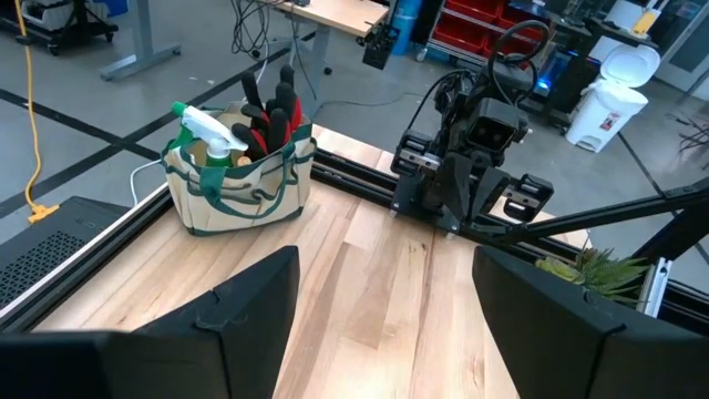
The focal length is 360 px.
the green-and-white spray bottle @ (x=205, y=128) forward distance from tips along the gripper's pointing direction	0.328m
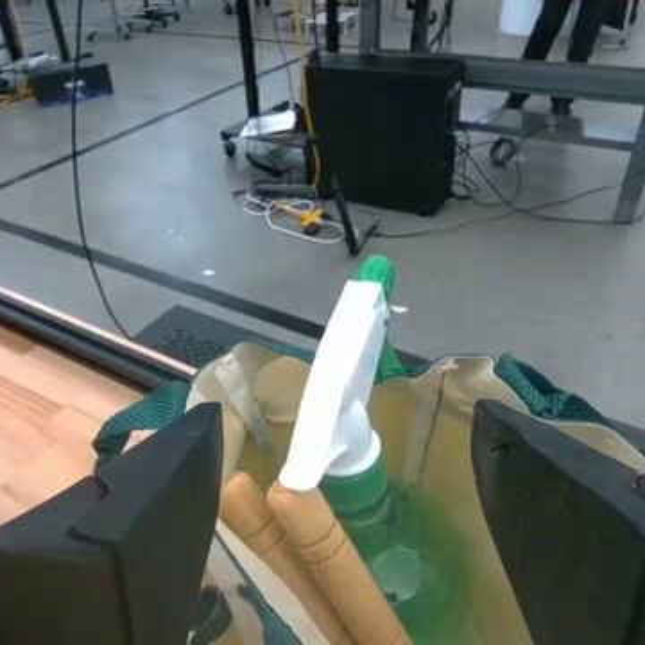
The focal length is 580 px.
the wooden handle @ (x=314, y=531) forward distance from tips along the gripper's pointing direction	0.038m
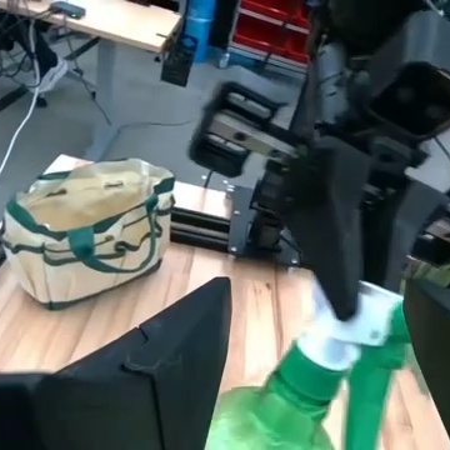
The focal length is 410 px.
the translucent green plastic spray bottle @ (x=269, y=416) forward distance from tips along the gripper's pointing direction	0.052m
